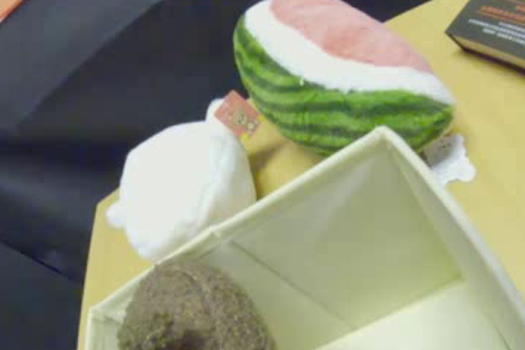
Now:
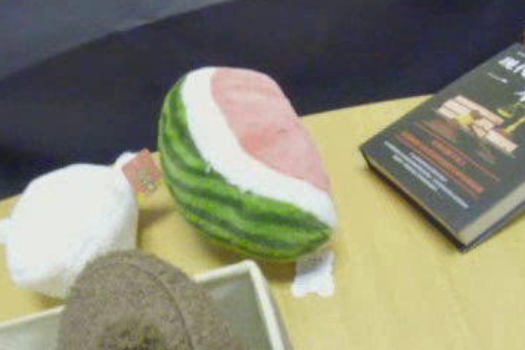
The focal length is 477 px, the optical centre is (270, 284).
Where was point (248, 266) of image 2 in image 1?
[384, 134]
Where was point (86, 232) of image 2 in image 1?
[199, 185]
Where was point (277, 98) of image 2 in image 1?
[343, 6]
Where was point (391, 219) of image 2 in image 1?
[506, 89]
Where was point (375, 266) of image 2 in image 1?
[508, 138]
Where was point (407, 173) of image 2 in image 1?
[505, 41]
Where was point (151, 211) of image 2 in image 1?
[259, 153]
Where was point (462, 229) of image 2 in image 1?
out of view
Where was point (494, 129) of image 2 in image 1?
out of view
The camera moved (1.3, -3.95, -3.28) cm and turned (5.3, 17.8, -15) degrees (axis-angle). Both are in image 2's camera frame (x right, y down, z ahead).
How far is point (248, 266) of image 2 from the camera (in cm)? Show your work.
Same point in image 1: (384, 134)
Lens distortion: too large to triangulate
Estimated depth ≈ 21.7 cm
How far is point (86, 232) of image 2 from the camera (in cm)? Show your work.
Same point in image 1: (199, 185)
Lens distortion: too large to triangulate
Estimated depth ≈ 39.4 cm
